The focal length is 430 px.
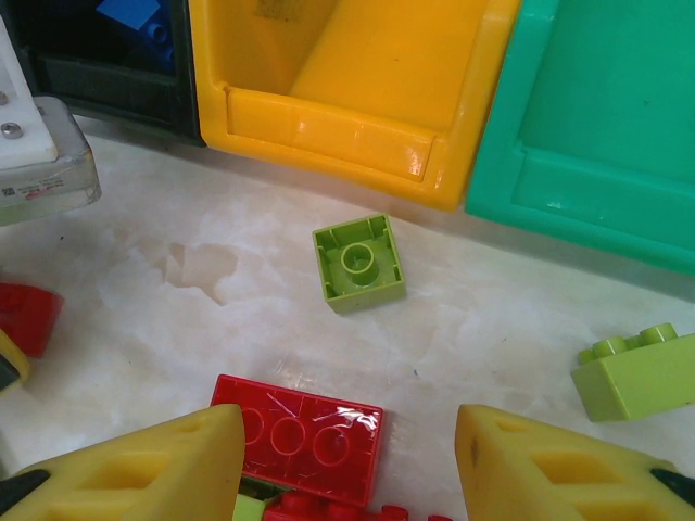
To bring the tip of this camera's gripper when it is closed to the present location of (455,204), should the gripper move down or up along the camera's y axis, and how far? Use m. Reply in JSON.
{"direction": "up", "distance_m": 0.058}

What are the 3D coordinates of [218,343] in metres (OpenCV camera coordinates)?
(-0.058, 0.035, 0.192)

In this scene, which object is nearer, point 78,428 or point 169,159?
point 78,428

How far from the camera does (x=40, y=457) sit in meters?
0.19

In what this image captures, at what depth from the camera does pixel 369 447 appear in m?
0.14

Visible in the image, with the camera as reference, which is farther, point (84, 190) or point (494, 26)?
point (84, 190)

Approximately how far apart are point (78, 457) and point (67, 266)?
190mm

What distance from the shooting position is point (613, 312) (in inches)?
6.58

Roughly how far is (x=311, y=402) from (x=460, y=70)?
177 mm

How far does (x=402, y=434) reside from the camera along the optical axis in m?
0.17

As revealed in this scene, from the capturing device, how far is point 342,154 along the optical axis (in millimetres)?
172

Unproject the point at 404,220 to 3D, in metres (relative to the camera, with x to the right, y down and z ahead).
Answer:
(0.026, -0.020, 0.197)

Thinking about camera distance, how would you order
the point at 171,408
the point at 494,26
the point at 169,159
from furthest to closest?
1. the point at 169,159
2. the point at 171,408
3. the point at 494,26

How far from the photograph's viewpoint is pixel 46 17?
0.23 meters

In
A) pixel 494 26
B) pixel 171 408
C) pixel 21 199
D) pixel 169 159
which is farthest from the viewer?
pixel 169 159

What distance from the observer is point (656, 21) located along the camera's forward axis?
206mm

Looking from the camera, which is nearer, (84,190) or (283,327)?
(84,190)

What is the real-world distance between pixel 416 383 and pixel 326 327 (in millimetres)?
45

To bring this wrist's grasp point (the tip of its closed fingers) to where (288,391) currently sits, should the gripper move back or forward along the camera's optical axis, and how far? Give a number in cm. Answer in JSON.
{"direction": "forward", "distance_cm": 6.3}

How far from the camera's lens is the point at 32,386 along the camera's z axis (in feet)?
0.66

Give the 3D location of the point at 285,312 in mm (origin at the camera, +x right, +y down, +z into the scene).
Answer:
(-28, 21, 192)

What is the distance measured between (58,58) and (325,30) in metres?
0.14

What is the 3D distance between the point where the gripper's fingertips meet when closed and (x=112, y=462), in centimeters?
4.6

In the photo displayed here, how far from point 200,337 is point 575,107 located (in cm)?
20.4

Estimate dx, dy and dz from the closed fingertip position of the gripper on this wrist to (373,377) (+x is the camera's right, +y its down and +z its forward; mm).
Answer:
(10, 11, 82)

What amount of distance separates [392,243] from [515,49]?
7.7 centimetres

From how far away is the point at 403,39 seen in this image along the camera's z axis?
23.2 centimetres
